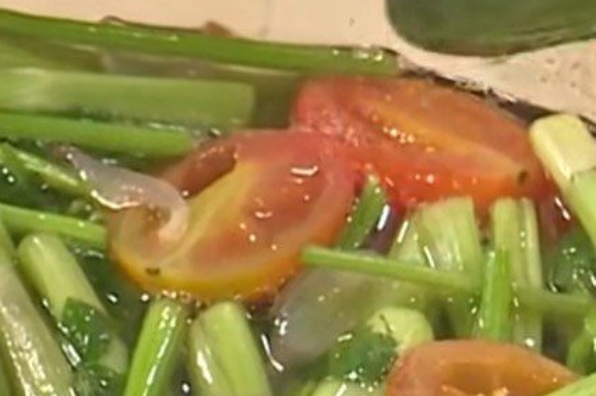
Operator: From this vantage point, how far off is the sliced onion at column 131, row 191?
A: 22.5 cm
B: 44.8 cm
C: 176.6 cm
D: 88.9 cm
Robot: B
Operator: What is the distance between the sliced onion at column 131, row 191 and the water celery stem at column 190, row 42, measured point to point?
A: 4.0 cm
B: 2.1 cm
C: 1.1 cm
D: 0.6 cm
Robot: A
